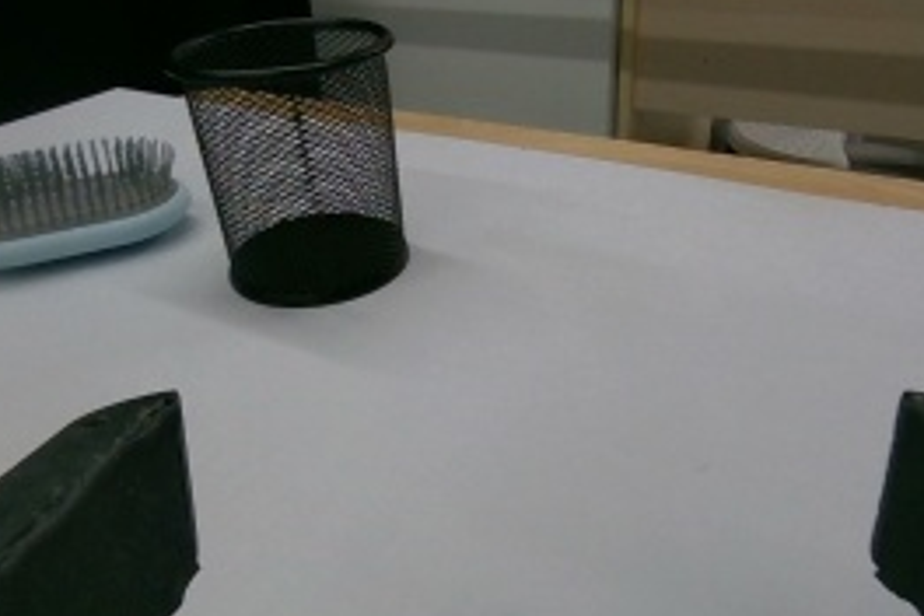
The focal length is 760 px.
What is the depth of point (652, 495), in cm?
21.8
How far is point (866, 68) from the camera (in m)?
1.241
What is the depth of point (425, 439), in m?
0.245
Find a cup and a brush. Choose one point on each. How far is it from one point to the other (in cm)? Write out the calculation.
Cup: pixel (281, 82), depth ≈ 27.0 cm
Brush: pixel (40, 208), depth ≈ 37.4 cm
Gap in the image plane ≈ 14.6 cm
Depth gap = 37.4 - 27.0 = 10.4 cm
Distance = sqrt(gap in the image plane^2 + depth gap^2) = sqrt(14.6^2 + 10.4^2) = 17.9 cm
